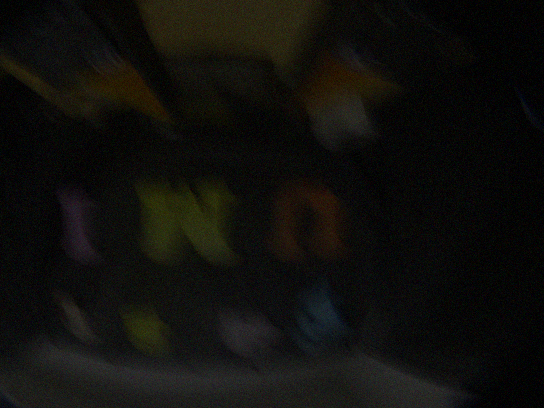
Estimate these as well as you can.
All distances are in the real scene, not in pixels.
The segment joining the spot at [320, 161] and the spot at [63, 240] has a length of 42.3 inches.
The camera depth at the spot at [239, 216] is 29.9 inches.
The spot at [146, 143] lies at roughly 25.3 inches from the camera.
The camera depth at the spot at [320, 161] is 32.2 inches.
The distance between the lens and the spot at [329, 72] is 3.5 inches.
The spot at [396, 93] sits 28.8 inches from the camera.
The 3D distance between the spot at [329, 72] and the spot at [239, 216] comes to 27.4 inches.
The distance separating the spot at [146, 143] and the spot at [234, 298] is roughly 29.4 inches.
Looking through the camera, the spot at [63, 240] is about 21.2 inches away.
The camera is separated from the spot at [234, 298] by 30.9 inches.
